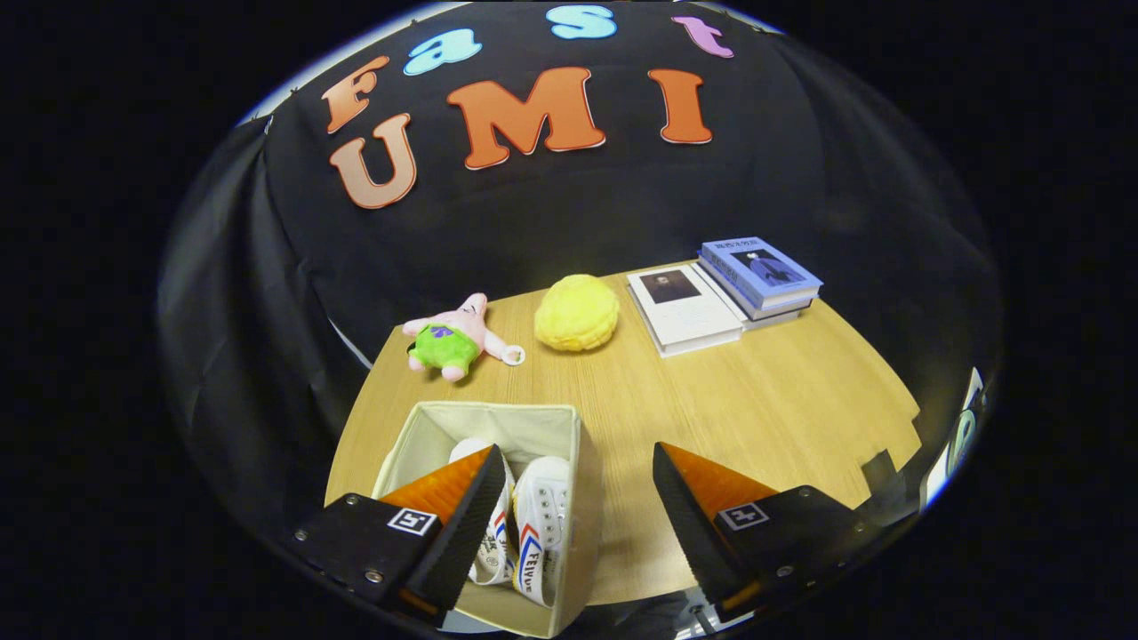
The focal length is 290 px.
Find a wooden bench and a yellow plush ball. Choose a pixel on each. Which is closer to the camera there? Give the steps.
Wooden bench: pixel (765, 400), depth ≈ 36.6 cm
Yellow plush ball: pixel (577, 313), depth ≈ 48.0 cm
Compare the depths: 36.6 < 48.0
Answer: wooden bench
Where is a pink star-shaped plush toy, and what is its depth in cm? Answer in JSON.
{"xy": [457, 337], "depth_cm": 49.6}
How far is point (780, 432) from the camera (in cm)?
31.3
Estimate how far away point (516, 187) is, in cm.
63.1
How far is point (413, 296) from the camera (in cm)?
82.2
